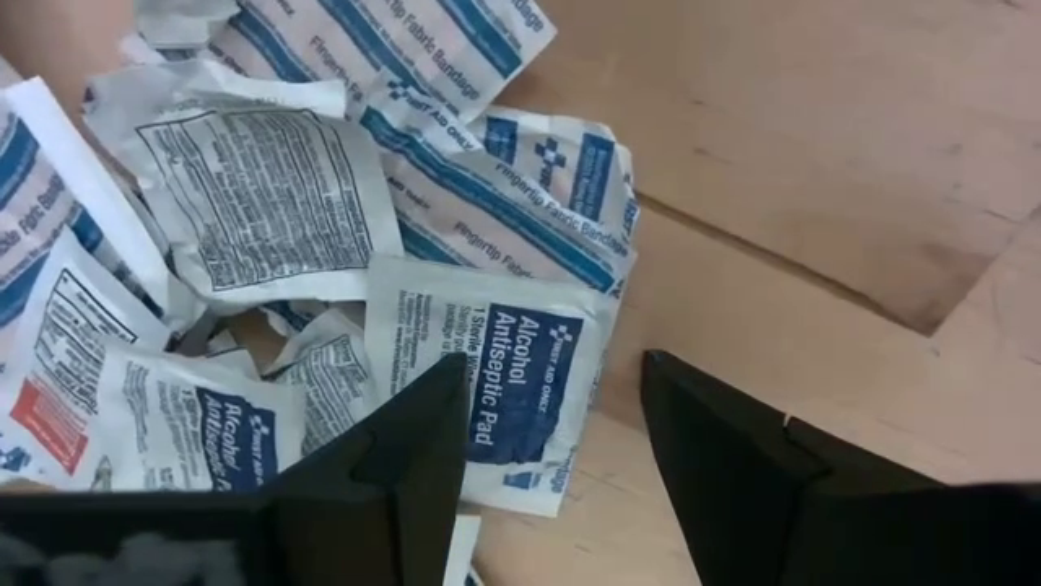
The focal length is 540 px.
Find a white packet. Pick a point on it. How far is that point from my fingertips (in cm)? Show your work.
Where the fingertips would meet: at (572, 385), depth ~ 10.9 cm
White packet: at (257, 173), depth ~ 10.2 cm
Forward = object depth - fingertip depth = 10.2 - 10.9 = -0.7 cm
Right of the fingertips ~ -6.1 cm
Down from the fingertips ~ -4.2 cm
Distance = sqrt(forward**2 + right**2 + down**2) = sqrt((-0.7)**2 + (-6.1)**2 + (-4.2)**2) = 7.4 cm
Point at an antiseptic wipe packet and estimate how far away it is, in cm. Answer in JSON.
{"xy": [82, 308], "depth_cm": 11.5}
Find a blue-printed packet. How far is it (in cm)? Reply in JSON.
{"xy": [212, 420], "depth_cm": 11.2}
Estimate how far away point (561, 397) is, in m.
0.110
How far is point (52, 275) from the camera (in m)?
0.113
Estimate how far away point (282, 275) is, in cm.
10.9
